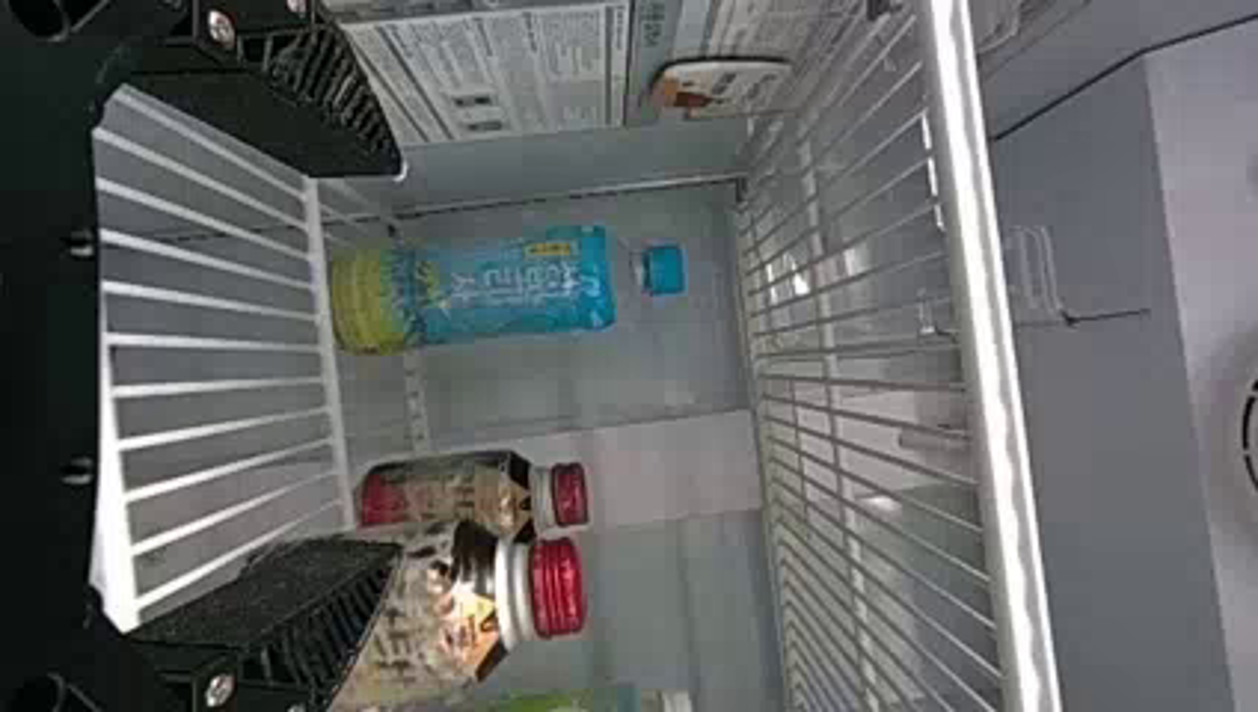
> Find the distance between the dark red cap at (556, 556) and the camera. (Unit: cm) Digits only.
25.2
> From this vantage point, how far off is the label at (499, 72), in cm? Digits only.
30.2
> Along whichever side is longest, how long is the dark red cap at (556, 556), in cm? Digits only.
3.5
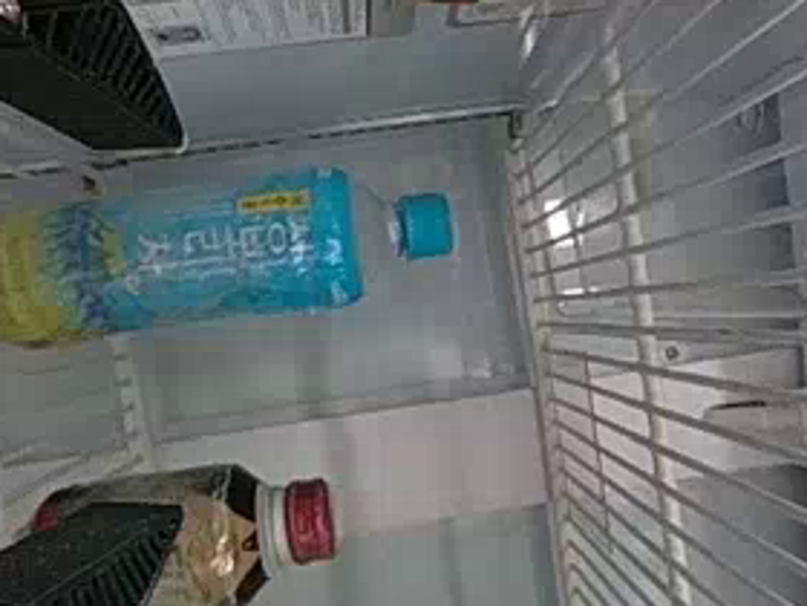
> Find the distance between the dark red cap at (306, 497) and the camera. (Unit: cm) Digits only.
28.5
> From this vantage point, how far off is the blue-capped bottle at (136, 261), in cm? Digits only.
25.9
